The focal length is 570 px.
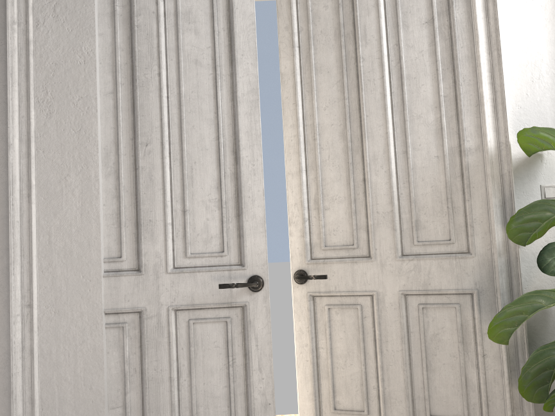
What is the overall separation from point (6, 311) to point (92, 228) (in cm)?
55

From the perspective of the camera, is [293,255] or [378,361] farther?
[293,255]

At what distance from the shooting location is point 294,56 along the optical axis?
316 centimetres

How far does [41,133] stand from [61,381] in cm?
118

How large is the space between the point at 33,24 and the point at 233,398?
2060 mm

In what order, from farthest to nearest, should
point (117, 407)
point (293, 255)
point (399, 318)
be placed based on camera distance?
point (293, 255) → point (399, 318) → point (117, 407)

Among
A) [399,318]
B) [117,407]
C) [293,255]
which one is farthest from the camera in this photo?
[293,255]

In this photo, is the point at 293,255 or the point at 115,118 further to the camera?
the point at 293,255

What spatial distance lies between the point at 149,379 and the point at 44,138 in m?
1.26

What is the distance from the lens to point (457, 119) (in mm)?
2834

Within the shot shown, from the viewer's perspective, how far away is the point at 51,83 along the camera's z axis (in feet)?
9.05

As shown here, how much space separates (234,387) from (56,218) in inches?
45.8

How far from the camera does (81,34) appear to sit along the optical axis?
9.11 feet

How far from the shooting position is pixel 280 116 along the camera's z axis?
4273cm

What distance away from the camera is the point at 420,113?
2908 millimetres

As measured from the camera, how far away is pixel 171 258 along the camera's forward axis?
2736 mm

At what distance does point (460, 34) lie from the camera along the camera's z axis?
9.27ft

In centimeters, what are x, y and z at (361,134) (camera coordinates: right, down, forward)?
(45, -39, 302)

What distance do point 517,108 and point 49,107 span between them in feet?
7.45

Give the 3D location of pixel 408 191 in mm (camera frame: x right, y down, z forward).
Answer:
(668, -84, 2913)

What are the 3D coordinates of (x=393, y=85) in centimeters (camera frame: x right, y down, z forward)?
(61, -64, 297)

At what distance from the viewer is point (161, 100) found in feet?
9.09
